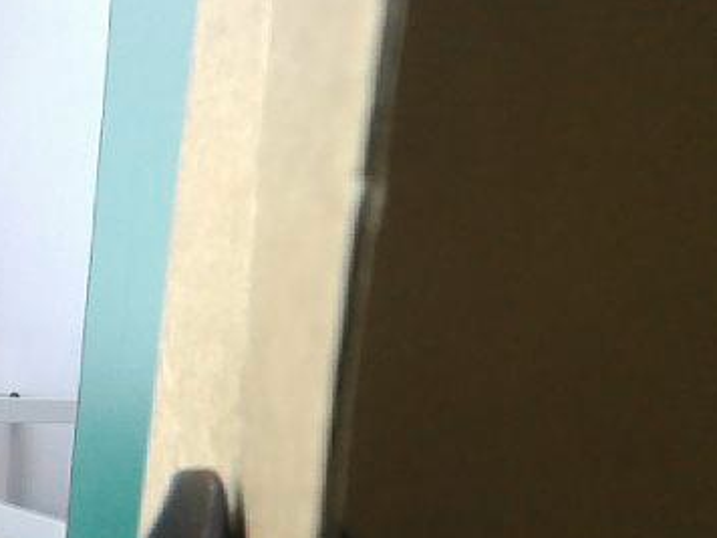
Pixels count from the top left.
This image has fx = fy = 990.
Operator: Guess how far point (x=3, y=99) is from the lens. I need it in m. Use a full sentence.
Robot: From the lens, point (x=3, y=99) is about 2.76 m away.
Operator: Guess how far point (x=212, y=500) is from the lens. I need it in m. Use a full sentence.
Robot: From the lens, point (x=212, y=500) is about 0.11 m away.
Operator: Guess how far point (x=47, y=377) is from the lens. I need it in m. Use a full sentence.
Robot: From the lens, point (x=47, y=377) is about 2.45 m away.
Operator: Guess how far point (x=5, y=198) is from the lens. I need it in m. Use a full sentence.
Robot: From the lens, point (x=5, y=198) is about 2.70 m away.
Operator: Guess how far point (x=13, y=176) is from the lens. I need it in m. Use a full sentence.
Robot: From the lens, point (x=13, y=176) is about 2.68 m away.
